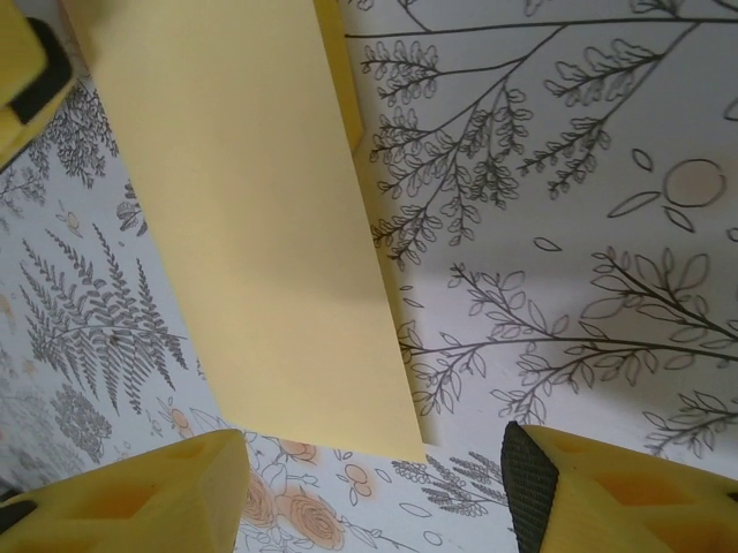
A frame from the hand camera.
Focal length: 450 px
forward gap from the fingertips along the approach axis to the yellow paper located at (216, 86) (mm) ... 64
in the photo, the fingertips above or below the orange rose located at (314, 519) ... above
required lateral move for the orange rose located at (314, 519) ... left
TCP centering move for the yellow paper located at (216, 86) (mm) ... 43 to the left, 67 up
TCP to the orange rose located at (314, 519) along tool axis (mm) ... 52
